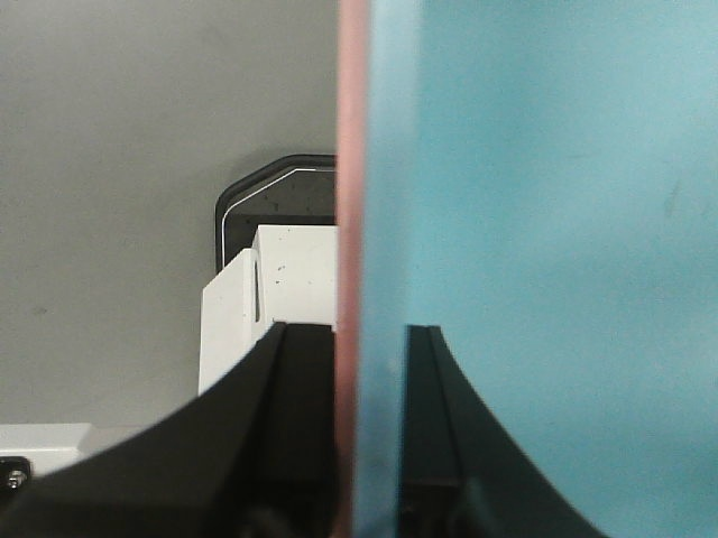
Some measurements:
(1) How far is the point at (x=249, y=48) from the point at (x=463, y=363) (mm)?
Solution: The real-world distance between the point at (x=249, y=48) and the point at (x=463, y=363) is approximately 848 mm.
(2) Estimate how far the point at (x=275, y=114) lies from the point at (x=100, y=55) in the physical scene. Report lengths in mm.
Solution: The distance from the point at (x=100, y=55) to the point at (x=275, y=114) is 307 mm.
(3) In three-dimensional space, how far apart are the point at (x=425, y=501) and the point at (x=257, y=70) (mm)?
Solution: Measured in 3D, the distance from the point at (x=425, y=501) to the point at (x=257, y=70) is 923 mm.
